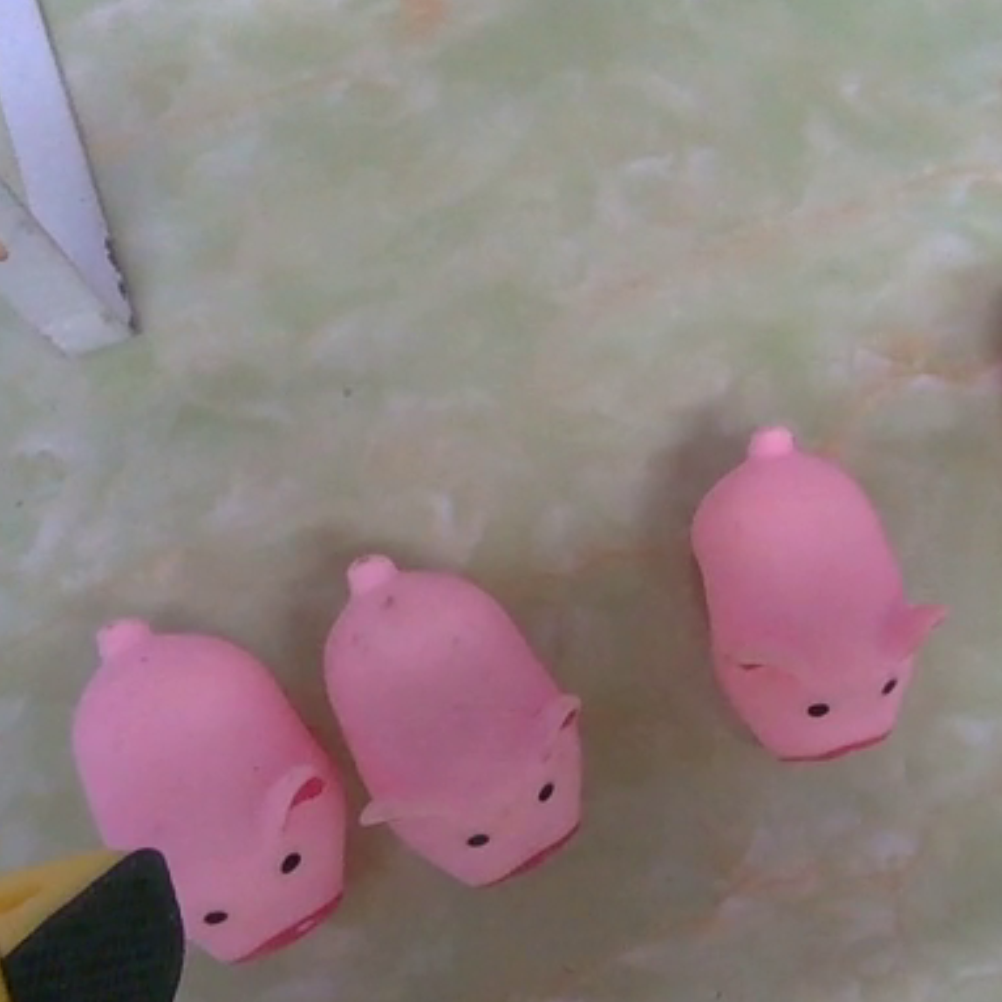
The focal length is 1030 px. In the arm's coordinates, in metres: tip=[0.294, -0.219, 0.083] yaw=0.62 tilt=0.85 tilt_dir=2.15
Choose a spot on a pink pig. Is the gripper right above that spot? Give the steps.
Pink pig: pixel (200, 762)
Spot straight below the gripper: (599, 856)
Error right in the picture ≈ -0.055 m
Error up in the picture ≈ 0.010 m
Picture right, in the arm's axes = (cos(yaw), sin(yaw)) = (cos(0.62), sin(0.62)) = (0.814, 0.581)
Picture up, in the arm's axes = (-sin(yaw), cos(yaw)) = (-0.581, 0.814)
Move = error right × picture right + error up × picture up = -0.055 × (0.814, 0.581) + 0.010 × (-0.581, 0.814) = (-0.051, -0.024) m
Goal = tip + move = (0.294, -0.219) + (-0.051, -0.024) = (0.243, -0.243) m
Length of the move = √((-0.051)² + (-0.024)²) = 0.056 m
Lined up (within 0.02 m)? 0.056 ≥ 0.02, so no
